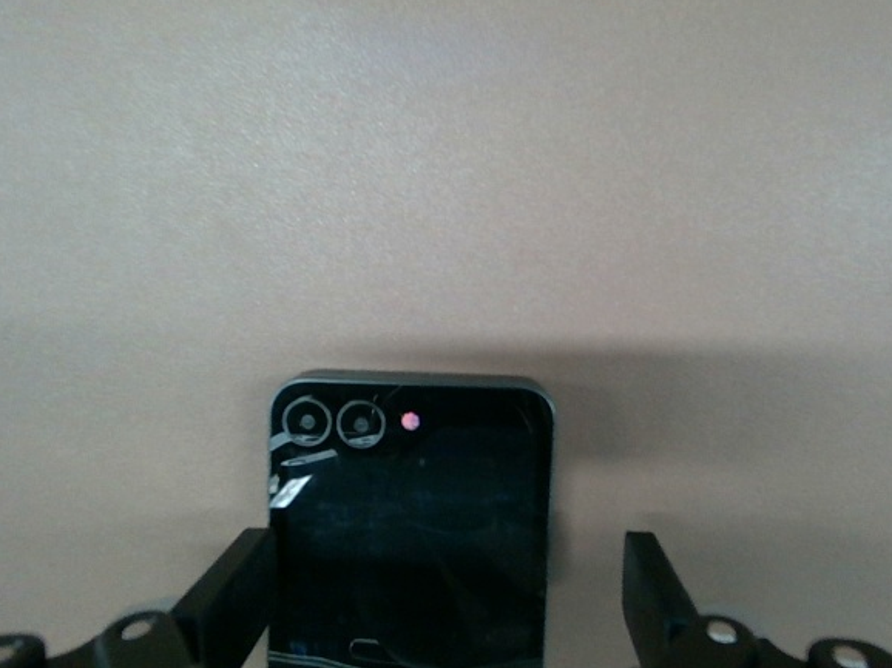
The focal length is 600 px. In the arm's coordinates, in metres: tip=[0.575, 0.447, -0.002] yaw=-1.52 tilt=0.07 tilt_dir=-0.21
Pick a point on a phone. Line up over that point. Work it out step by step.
Phone: at (409, 477)
Spot straight below the gripper: (455, 546)
Gap right in the image ≈ -0.010 m
Gap up in the image ≈ 0.025 m
Image right, in the arm's axes = (cos(yaw), sin(yaw)) = (cos(-1.52), sin(-1.52)) = (0.051, -0.999)
Image up, in the arm's axes = (-sin(yaw), cos(yaw)) = (0.999, 0.051)
Move = gap right × image right + gap up × image up = -0.010 × (0.051, -0.999) + 0.025 × (0.999, 0.051) = (0.024, 0.011) m
New position = tip + move = (0.575, 0.447) + (0.024, 0.011) = (0.599, 0.458) m
Length of the move = √(0.024² + 0.011²) = 0.026 m
Already lined up (within 0.02 m)? 0.026 ≥ 0.02, so no
